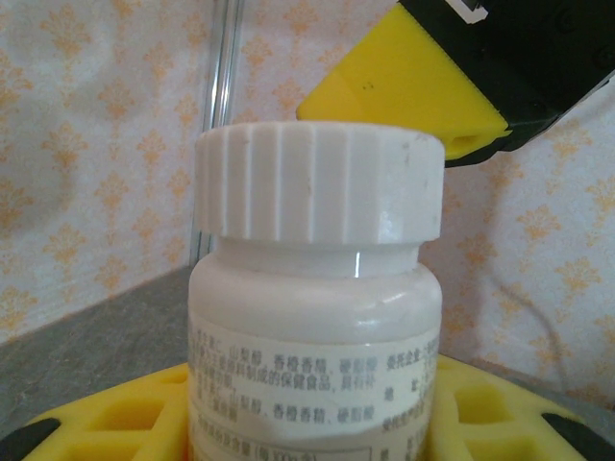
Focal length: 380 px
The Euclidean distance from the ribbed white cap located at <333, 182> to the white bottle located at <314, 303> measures 1.8 cm.
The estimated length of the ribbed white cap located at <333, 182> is 4.4 cm.
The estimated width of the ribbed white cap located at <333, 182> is 1.8 cm.
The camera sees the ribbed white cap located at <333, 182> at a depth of 5.7 cm.
